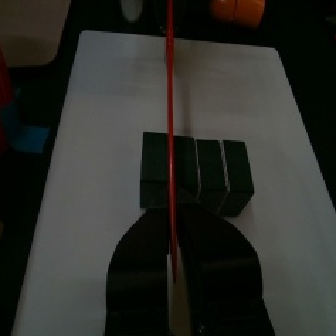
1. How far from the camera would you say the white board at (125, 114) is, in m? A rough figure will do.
0.24 m.
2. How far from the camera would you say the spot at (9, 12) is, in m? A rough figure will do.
0.29 m.
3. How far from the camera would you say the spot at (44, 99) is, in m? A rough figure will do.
0.24 m.
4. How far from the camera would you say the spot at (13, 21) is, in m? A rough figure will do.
0.28 m.
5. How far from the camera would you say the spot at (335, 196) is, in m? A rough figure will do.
0.23 m.
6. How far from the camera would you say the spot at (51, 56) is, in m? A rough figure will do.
0.26 m.
